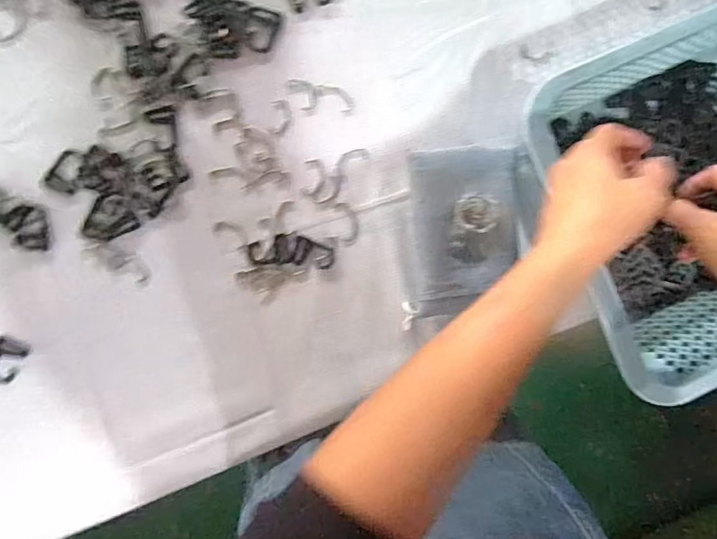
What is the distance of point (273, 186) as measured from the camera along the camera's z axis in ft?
1.618

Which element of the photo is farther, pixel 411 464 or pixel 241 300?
pixel 241 300

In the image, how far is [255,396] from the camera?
520 mm

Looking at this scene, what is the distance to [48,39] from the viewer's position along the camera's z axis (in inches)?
18.74

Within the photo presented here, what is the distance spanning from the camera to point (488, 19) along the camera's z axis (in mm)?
465

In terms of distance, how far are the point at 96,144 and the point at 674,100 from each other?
0.573 metres

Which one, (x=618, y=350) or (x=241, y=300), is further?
(x=241, y=300)

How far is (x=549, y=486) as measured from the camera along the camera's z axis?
0.461m

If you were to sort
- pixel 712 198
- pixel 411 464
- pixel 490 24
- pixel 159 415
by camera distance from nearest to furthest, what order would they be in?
pixel 411 464 → pixel 712 198 → pixel 490 24 → pixel 159 415

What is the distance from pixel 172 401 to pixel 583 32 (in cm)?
55.6

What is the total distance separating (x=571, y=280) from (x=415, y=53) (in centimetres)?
31.4

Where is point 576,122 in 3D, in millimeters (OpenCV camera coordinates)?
(225, -151, 479)

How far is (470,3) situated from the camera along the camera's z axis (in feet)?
1.523

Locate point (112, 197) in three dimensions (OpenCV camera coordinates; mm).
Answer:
(-228, -69, 493)

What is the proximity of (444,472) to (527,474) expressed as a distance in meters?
0.288

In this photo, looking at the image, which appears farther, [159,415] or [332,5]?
[159,415]

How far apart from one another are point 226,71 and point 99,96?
117 mm

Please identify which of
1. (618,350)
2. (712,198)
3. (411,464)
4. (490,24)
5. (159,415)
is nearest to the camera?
(411,464)

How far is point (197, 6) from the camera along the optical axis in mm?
470

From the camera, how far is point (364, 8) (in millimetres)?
468

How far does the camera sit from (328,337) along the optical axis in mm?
515

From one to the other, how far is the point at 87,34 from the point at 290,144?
207 mm

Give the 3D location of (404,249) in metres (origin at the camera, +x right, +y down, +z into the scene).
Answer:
(0.048, -0.021, 0.499)
